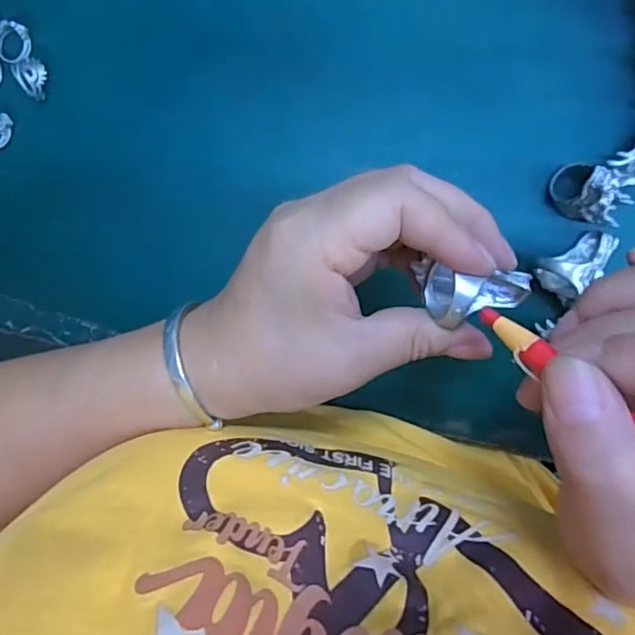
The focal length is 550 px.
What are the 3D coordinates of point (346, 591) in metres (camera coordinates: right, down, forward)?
(0.008, 0.082, 0.182)

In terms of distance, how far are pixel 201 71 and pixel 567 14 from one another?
7.20 inches

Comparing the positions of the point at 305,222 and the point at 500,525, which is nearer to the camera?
the point at 305,222

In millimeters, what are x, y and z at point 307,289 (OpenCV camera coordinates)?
(-4, -10, 183)

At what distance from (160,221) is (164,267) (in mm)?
26

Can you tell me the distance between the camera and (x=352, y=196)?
179 millimetres

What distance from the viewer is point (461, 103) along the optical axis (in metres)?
0.279

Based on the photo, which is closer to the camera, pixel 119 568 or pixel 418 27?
pixel 119 568

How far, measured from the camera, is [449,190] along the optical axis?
19.5 centimetres

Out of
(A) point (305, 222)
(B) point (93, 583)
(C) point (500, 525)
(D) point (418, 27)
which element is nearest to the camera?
(B) point (93, 583)

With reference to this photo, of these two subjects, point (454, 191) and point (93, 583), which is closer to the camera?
point (93, 583)

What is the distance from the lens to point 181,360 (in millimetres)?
207

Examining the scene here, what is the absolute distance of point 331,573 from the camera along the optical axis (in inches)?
7.26

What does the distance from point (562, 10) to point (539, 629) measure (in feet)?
0.855

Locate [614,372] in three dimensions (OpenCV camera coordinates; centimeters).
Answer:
(7.4, 1.3, 15.2)

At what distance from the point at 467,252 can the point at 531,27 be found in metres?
0.156

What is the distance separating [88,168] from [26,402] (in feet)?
0.454

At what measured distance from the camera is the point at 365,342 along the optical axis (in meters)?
0.198

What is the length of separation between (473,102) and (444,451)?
0.563 ft

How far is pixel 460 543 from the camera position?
0.673 feet

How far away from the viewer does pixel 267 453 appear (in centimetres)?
20.9

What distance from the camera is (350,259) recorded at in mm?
181

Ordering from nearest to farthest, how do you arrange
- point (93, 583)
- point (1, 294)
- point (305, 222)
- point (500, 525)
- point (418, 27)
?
point (93, 583) < point (305, 222) < point (500, 525) < point (418, 27) < point (1, 294)
